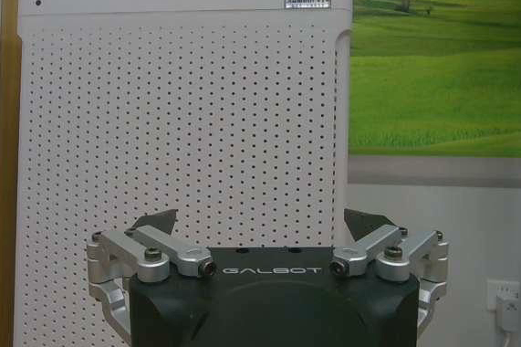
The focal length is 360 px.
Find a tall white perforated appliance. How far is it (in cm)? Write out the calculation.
Pixel: (197, 100)
Edges: (19, 163), (346, 167)
Apparent size = sqrt((346 - 19)^2 + (167 - 163)^2) = 327 px
True size: about 53.8 cm
Distance from the camera = focal length * true size / apparent size = 360 * 53.8 / 327 = 59.2 cm
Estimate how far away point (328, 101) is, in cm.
54.1
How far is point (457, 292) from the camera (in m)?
1.01
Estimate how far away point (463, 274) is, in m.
1.00
